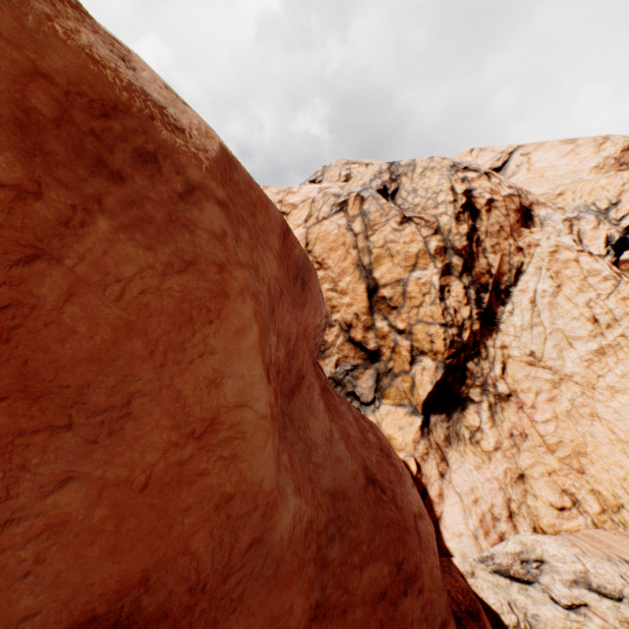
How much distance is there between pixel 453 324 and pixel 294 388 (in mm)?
17839

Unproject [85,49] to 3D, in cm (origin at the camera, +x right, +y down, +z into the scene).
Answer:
(-112, -129, 153)

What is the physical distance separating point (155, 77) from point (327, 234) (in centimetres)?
2031

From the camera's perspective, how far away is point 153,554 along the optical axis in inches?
60.9

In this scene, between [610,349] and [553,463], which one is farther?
[610,349]

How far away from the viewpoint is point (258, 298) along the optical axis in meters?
2.27

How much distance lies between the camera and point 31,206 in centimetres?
116

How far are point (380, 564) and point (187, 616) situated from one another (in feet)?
7.28

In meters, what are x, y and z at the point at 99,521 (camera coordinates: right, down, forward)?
(-0.94, 0.91, 1.38)

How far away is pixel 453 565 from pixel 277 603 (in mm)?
15036

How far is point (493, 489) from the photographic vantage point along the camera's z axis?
1669 centimetres

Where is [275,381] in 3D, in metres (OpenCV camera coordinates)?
(-0.33, 0.58, 2.71)

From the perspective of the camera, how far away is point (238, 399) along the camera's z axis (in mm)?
1935

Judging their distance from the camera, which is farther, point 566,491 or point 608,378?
point 608,378

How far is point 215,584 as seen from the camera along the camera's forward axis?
1841mm

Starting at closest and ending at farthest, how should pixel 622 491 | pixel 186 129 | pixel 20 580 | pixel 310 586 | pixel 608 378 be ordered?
pixel 20 580 < pixel 186 129 < pixel 310 586 < pixel 622 491 < pixel 608 378

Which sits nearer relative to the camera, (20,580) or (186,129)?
(20,580)

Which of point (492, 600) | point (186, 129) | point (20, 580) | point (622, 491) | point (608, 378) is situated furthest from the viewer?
point (608, 378)

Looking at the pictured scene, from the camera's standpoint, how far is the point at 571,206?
24.5 metres

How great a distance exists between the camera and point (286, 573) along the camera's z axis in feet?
7.41

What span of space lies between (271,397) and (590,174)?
205ft

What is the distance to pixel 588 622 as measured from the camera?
39.0ft

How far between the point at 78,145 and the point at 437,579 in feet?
18.1
